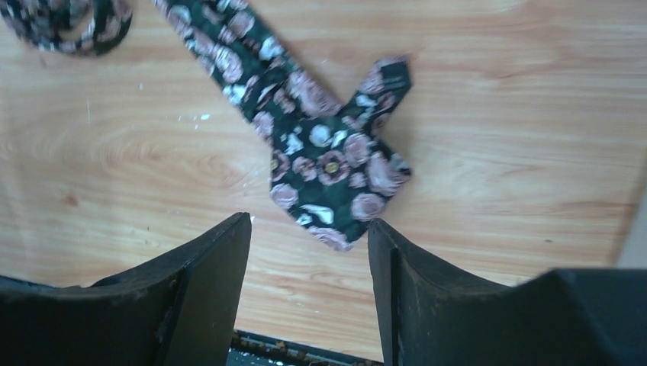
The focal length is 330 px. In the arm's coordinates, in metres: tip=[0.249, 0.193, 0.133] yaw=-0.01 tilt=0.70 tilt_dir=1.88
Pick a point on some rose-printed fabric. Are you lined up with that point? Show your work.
Rose-printed fabric: pixel (340, 173)
Spot straight below the gripper: (343, 183)
Error right in the image ≈ -0.002 m
Error up in the image ≈ 0.006 m
Image right, in the arm's axes = (cos(yaw), sin(yaw)) = (cos(-0.01), sin(-0.01)) = (1.000, -0.010)
Image up, in the arm's axes = (-sin(yaw), cos(yaw)) = (0.010, 1.000)
Move = error right × image right + error up × image up = -0.002 × (1.000, -0.010) + 0.006 × (0.010, 1.000) = (-0.002, 0.006) m
Target = tip + move = (0.249, 0.193) + (-0.002, 0.006) = (0.247, 0.199) m
Distance to move = √((-0.002)² + 0.006²) = 0.006 m
Lined up (within 0.02 m)? 0.006 < 0.02, so yes
